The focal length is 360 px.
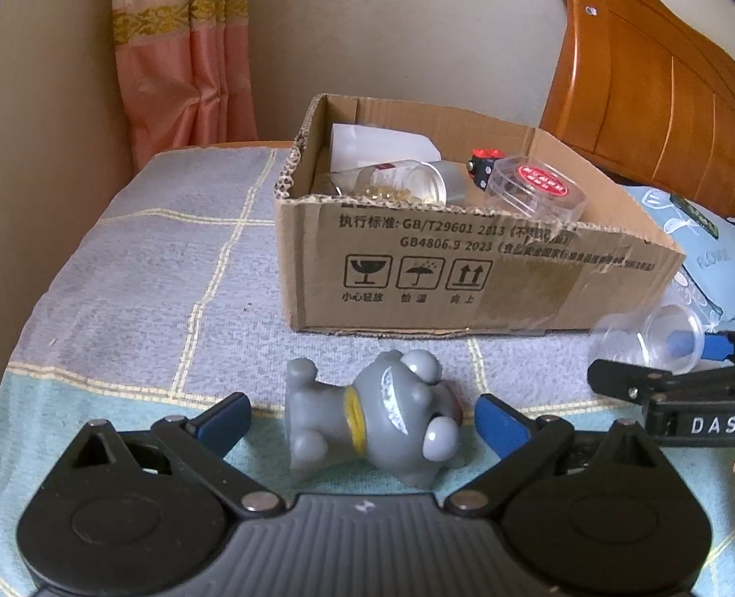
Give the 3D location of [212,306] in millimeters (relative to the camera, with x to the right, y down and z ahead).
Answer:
(-88, 4, 188)

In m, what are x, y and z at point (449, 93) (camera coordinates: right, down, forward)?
(0.205, -0.516, 0.774)

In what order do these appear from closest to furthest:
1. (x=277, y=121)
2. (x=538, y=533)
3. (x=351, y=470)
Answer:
(x=538, y=533) → (x=351, y=470) → (x=277, y=121)

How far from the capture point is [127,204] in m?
0.254

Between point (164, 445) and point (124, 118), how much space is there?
0.672 metres

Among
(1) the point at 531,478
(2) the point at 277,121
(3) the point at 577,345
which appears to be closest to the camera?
(1) the point at 531,478

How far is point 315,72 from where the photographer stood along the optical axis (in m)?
0.721

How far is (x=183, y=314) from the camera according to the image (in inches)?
7.14

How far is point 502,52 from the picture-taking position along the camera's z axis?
0.686m

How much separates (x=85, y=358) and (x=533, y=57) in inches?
40.40

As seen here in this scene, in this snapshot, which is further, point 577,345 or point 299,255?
point 577,345

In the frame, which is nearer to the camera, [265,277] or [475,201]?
[265,277]

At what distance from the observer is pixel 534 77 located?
0.725 metres

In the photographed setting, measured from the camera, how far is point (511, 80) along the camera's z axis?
0.738m

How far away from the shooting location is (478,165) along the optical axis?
0.309 metres

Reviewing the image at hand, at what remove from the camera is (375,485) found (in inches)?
5.17

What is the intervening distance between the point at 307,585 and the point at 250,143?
1.362 ft

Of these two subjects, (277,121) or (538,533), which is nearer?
(538,533)

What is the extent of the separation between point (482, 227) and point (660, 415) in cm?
11.0

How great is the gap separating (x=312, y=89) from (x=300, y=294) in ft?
2.564

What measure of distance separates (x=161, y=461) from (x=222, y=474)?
0.031m

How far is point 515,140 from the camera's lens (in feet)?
1.152

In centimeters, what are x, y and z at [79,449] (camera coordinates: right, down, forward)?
(-7.4, 3.8, 6.3)
